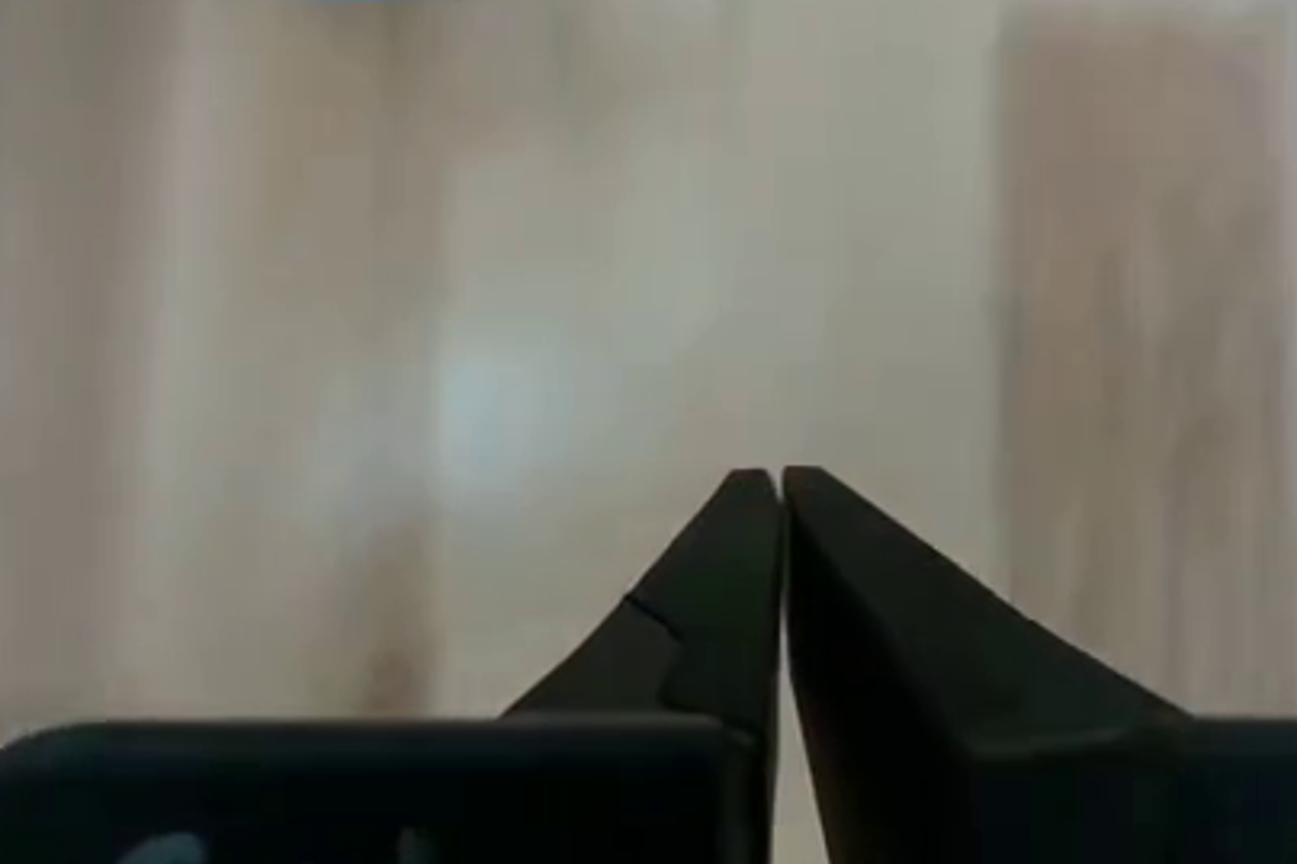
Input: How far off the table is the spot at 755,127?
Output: 0.0 inches
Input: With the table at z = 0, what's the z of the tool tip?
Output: 2.2 inches
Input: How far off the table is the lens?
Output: 6.6 inches
